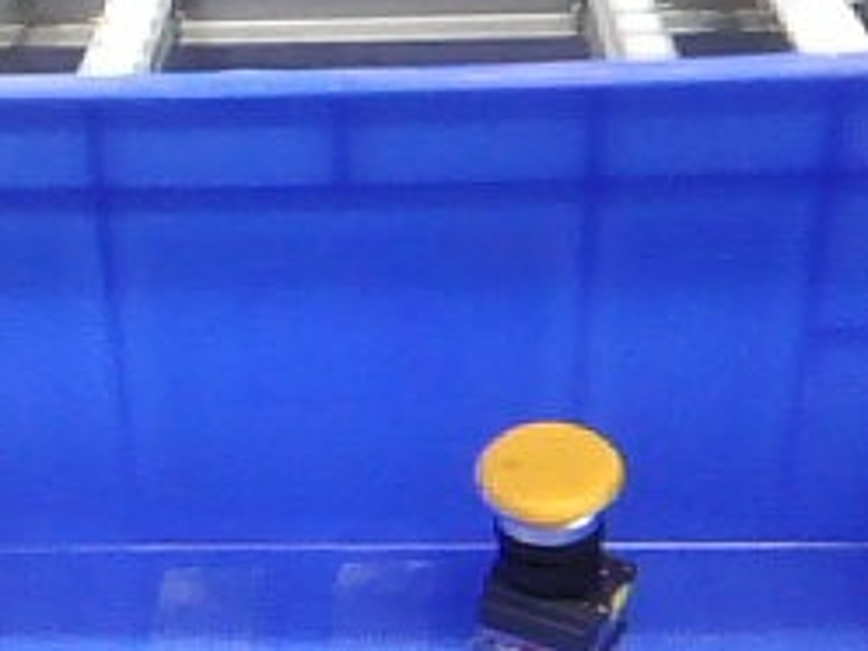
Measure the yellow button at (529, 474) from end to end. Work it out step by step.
True size ≈ 3.8 cm
Endpoints: (477, 474), (624, 474)
Size in the image = 624 - 477 = 147 px
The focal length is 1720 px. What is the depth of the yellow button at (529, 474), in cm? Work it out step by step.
Distance from the camera = focal length * true size / size in the image = 1720 * 3.8 / 147 = 44.5 cm
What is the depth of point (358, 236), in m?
0.492
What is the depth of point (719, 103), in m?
0.467
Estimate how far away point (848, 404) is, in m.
0.514
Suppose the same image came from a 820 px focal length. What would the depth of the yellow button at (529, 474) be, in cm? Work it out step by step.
Distance from the camera = focal length * true size / size in the image = 820 * 3.8 / 147 = 21.2 cm
